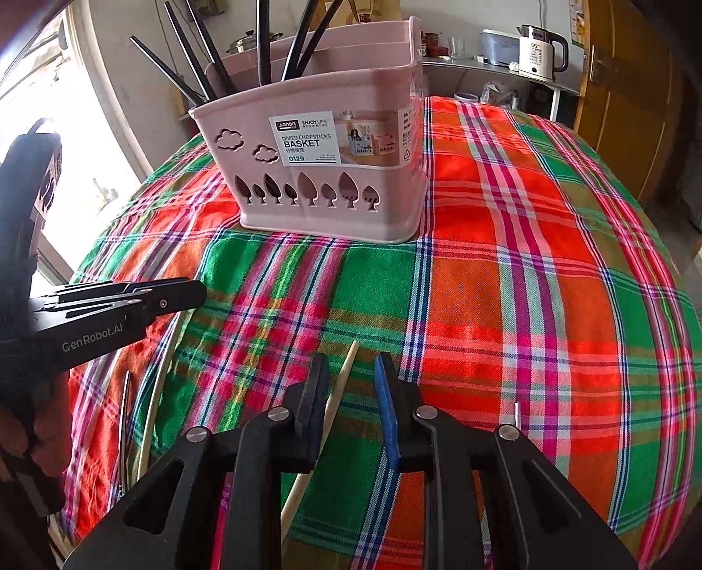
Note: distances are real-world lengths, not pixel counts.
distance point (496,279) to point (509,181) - 122 millimeters
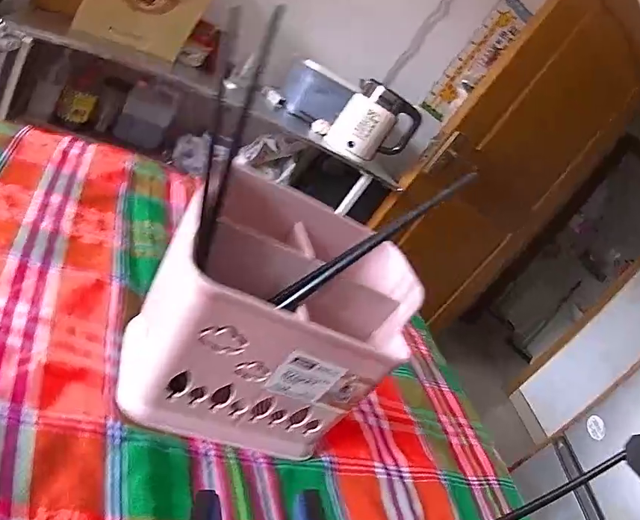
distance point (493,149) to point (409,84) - 462 millimeters
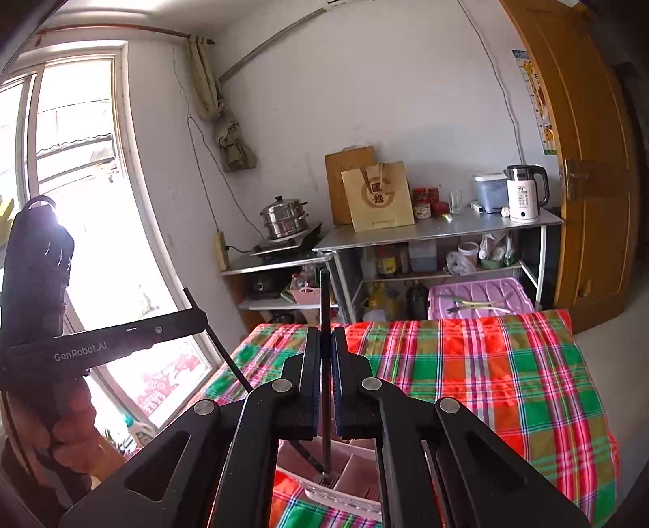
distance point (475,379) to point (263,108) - 1791 millimeters
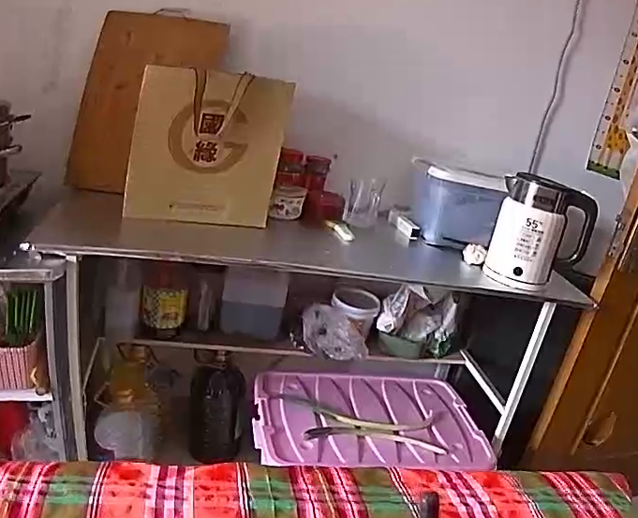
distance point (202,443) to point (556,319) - 976 millimeters
